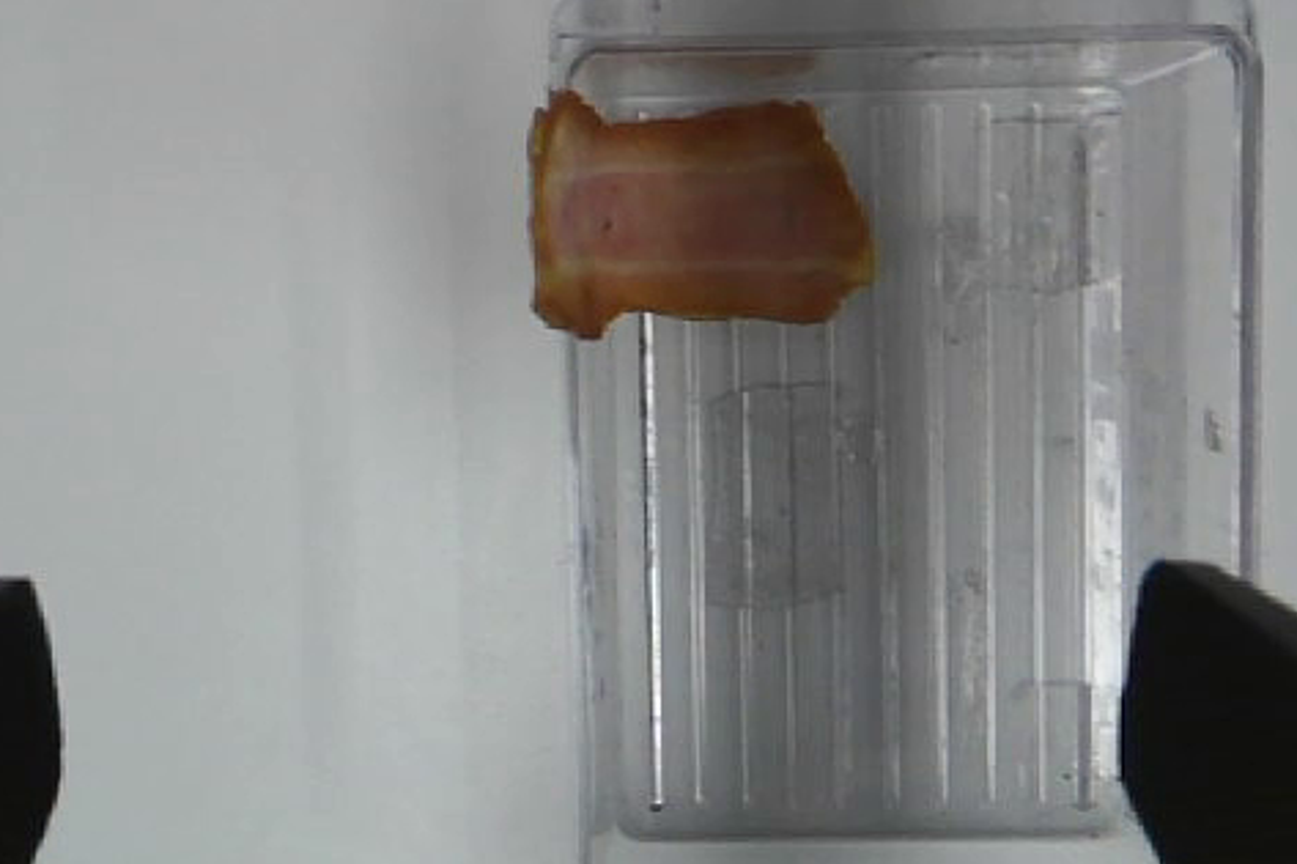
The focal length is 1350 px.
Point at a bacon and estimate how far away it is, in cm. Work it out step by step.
Position in the image: (719, 212)
Endpoints: (701, 113), (701, 316)
Apparent size = 316 - 113 = 203 px
Physical size ≈ 4.6 cm
Depth = focal length · physical size / apparent size = 1350 · 4.6 / 203 = 30.6 cm
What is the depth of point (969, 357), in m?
0.309
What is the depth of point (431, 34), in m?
0.305
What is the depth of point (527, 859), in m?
0.318
